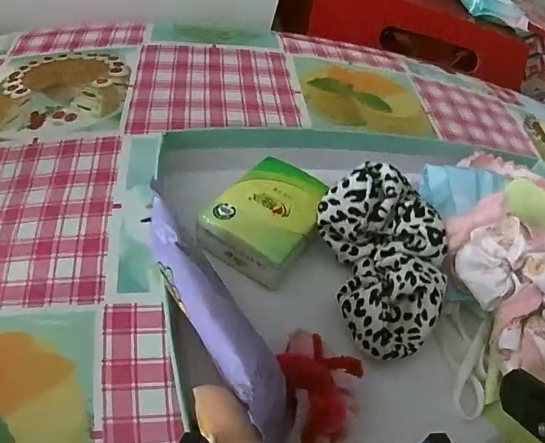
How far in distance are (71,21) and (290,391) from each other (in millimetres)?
438

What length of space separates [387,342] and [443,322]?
0.053 metres

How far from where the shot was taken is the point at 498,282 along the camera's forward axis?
0.603 ft

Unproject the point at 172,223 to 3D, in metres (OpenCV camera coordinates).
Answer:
(-0.036, 0.000, 0.158)

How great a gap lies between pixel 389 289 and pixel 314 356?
0.047m

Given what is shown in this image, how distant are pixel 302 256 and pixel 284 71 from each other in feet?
0.654

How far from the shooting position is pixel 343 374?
168 millimetres

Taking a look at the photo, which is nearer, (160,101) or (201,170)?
(201,170)

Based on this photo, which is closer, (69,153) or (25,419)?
(25,419)

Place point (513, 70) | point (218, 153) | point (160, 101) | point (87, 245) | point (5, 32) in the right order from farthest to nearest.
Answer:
point (513, 70) → point (5, 32) → point (160, 101) → point (218, 153) → point (87, 245)

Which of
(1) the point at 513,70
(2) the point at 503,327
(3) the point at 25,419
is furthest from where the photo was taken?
(1) the point at 513,70

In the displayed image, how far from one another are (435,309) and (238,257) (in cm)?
9.6

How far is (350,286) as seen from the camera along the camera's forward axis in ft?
0.668

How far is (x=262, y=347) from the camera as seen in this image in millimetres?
137

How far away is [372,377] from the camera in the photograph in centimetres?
19.0

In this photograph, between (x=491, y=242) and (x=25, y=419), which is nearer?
(x=25, y=419)

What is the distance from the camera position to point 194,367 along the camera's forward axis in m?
0.165

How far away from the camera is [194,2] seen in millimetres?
418

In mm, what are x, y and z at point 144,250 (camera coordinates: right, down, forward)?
(-66, 13, 221)

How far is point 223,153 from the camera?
0.255 m

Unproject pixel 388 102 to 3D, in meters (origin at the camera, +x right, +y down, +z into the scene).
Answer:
(0.097, -0.108, 0.365)

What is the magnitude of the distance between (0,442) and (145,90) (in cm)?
25.5

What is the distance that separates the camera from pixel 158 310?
0.654ft
